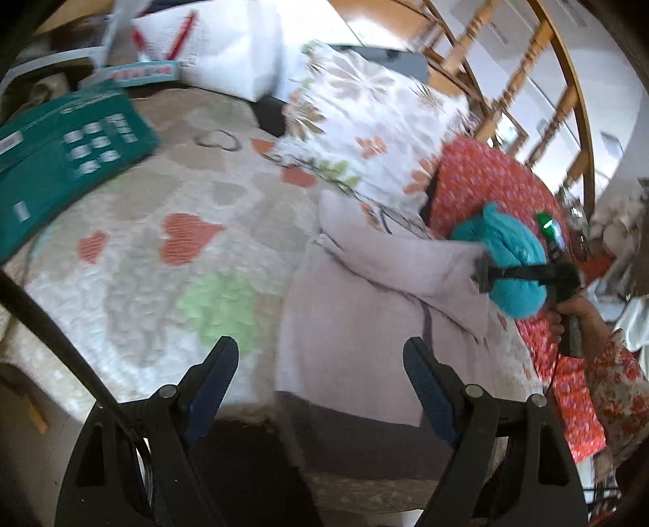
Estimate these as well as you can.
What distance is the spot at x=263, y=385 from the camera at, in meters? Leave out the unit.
0.221

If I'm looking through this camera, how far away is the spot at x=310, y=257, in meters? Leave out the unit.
0.388

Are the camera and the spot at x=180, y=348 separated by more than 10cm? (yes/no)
Yes

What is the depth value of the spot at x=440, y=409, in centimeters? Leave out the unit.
6.8

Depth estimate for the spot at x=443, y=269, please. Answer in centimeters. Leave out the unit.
40.7

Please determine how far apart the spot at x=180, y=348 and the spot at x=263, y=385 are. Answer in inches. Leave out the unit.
3.5

